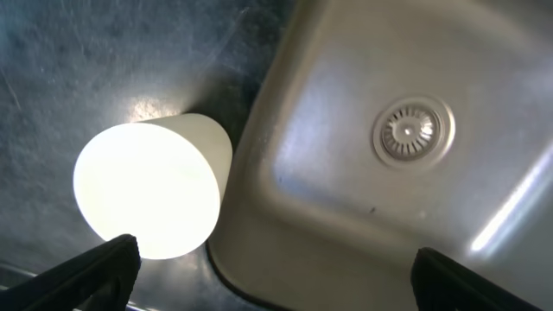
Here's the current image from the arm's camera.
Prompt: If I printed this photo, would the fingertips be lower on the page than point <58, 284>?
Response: no

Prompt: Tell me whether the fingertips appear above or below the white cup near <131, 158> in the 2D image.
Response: below

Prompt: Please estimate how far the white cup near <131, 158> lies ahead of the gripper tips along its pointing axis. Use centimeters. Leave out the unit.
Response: 4.6

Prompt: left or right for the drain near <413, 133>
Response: right

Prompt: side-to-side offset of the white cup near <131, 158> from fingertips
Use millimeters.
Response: left 75

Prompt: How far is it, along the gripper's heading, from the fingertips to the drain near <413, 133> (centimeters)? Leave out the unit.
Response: 14.4

